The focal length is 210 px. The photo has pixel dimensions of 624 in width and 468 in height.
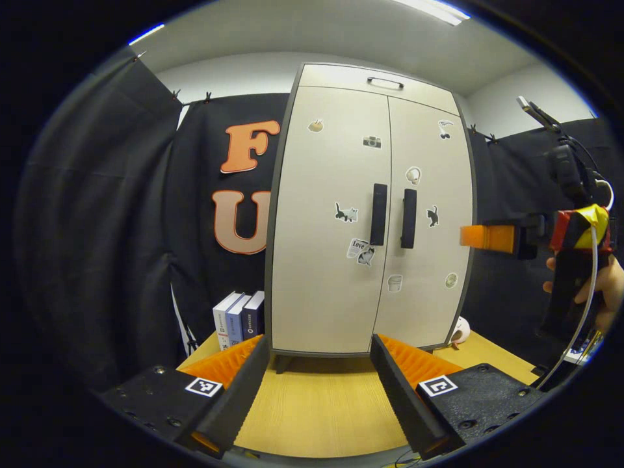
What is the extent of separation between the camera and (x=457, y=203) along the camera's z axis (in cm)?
45.3

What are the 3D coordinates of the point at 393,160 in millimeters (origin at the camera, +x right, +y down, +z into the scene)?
(198, -207, 453)

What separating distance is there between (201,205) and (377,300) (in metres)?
0.890

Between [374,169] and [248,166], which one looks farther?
[248,166]

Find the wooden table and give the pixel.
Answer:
(323, 416)

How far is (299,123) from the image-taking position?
452 millimetres

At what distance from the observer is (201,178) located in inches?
35.33

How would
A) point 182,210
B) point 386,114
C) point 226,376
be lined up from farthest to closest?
1. point 182,210
2. point 386,114
3. point 226,376

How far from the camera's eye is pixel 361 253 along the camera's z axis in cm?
45.9

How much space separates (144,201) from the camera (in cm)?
75.4

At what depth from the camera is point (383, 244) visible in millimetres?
458

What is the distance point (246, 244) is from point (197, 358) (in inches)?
23.07

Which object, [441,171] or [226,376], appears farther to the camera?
[441,171]

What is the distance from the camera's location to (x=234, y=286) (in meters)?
0.922

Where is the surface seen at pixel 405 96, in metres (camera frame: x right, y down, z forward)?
(0.275, -0.473, 0.447)

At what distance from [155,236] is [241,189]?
20.54 inches

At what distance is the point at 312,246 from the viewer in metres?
0.460

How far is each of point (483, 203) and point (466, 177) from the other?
63.5cm
